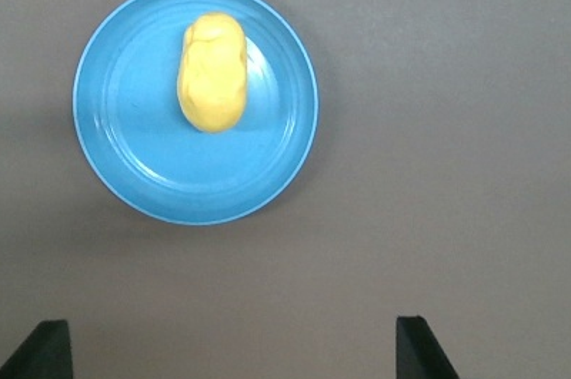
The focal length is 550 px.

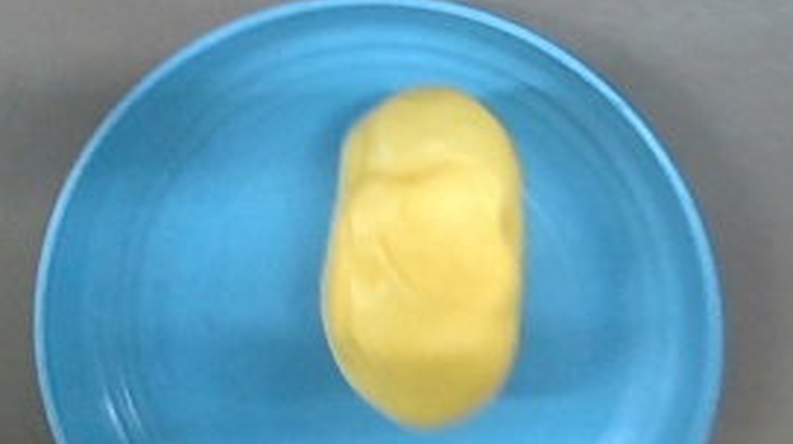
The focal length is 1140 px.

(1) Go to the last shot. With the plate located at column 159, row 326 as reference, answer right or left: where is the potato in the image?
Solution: Right.
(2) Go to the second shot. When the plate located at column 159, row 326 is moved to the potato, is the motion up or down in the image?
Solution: Up.
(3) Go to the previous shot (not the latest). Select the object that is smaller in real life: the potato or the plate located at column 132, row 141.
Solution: The potato.
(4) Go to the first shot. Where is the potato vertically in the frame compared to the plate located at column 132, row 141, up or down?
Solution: Up.
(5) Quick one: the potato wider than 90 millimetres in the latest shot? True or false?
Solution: False.
